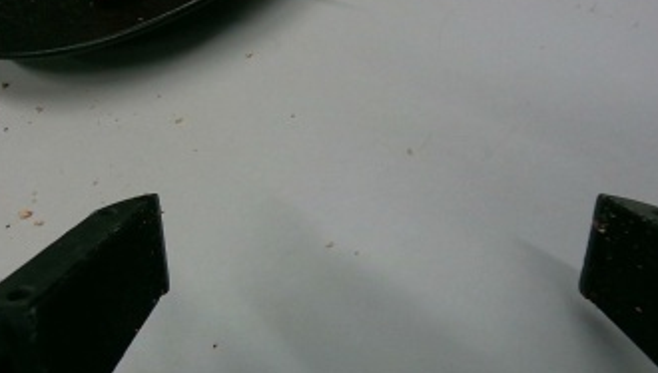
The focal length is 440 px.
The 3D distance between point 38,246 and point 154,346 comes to 2.3 inches.
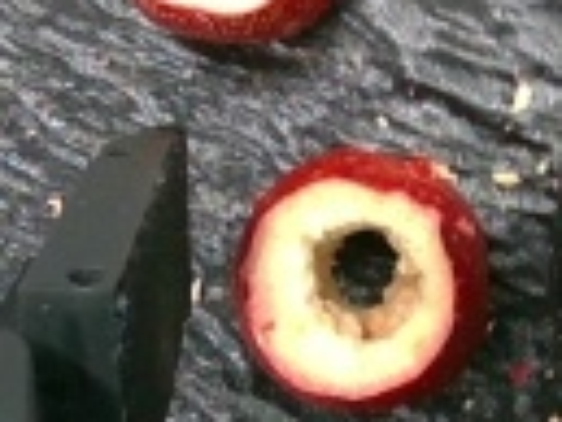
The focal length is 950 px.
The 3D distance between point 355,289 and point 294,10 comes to 1.4 inches.
